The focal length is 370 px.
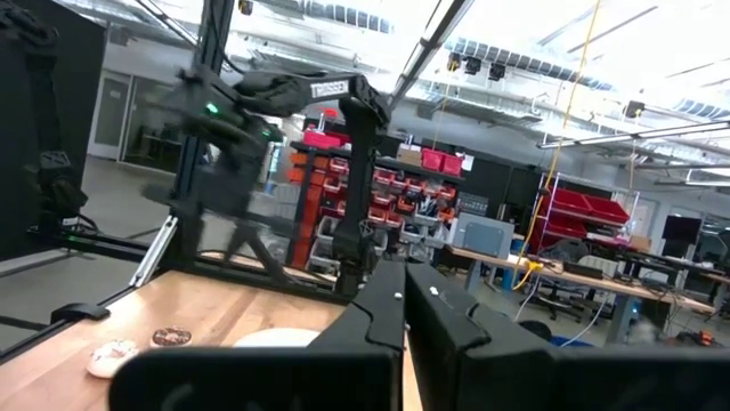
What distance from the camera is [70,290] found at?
2185 mm

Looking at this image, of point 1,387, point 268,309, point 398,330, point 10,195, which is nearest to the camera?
point 398,330

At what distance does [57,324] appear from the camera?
46.7 centimetres

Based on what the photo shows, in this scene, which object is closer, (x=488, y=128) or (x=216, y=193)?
(x=216, y=193)

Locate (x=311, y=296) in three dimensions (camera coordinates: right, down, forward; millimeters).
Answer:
(-116, 185, 765)

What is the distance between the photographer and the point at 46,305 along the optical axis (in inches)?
77.86

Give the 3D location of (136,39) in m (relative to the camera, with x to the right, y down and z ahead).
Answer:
(-2.899, -2.100, 4.574)

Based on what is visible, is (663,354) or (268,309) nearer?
(663,354)

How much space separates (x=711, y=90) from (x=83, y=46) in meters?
5.75

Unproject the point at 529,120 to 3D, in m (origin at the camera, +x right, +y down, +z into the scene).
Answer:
(2.080, -1.112, 4.715)

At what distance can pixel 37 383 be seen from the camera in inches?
14.38

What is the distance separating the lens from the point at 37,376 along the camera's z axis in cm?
37.4

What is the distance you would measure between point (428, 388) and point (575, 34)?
4.32 meters

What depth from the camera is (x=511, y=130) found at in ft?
15.80

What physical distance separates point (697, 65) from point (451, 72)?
2.38m

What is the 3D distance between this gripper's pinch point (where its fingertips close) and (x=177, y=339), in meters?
0.49

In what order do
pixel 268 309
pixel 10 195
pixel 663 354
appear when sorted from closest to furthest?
pixel 663 354 < pixel 268 309 < pixel 10 195

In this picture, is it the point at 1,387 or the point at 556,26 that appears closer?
the point at 1,387

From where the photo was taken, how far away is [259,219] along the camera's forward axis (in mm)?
460

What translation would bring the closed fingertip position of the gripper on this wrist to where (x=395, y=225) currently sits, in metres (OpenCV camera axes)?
(0.165, 0.098, 2.249)

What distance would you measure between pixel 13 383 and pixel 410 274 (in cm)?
47.2

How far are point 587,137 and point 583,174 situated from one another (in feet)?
1.59

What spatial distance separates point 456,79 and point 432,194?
268.1 centimetres

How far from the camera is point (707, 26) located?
9.976 feet

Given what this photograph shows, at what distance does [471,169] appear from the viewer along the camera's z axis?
4387 mm

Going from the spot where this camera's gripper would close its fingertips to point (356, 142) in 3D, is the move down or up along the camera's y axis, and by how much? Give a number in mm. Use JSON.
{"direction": "up", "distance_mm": 143}

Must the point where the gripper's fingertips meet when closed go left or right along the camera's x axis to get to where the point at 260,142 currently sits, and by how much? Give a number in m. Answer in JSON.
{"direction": "left", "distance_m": 0.147}
